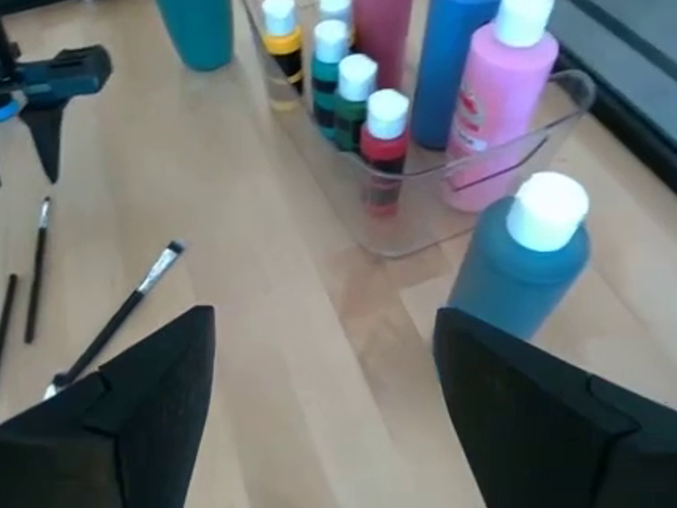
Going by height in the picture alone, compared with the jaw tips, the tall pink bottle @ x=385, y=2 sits higher.
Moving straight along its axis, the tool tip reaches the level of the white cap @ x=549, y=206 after 10.6 centimetres.
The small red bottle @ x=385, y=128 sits 26.0 centimetres from the gripper's fingertips.
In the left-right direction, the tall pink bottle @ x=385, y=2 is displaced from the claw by 7.0 centimetres to the right.
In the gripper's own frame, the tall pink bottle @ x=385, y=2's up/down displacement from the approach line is 9.1 centimetres up.
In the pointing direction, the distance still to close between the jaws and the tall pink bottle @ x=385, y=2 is 35.1 centimetres.
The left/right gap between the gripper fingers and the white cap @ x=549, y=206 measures 9.9 centimetres to the right.
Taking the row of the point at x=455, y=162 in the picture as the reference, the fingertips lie below it.
